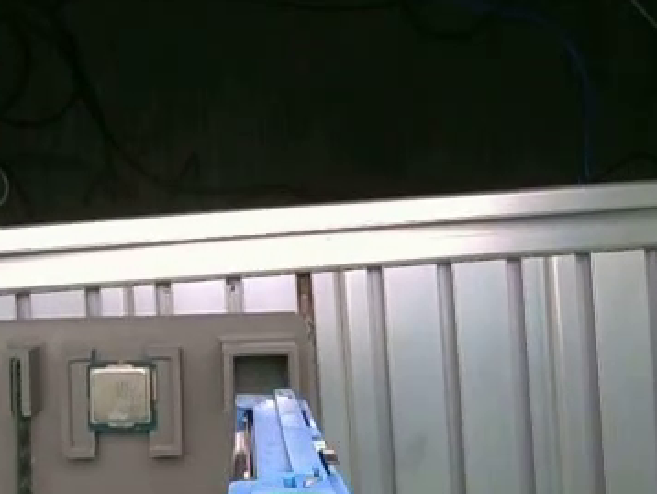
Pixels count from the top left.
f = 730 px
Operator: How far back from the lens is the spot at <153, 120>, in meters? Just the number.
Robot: 1.220
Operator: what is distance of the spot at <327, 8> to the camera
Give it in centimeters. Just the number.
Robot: 126.3
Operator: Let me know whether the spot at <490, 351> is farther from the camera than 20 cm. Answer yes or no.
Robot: Yes.
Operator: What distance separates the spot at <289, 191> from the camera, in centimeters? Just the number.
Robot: 124.3
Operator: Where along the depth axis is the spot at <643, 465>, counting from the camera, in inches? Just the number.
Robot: 17.0
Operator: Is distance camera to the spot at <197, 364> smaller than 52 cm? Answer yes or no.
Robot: Yes.
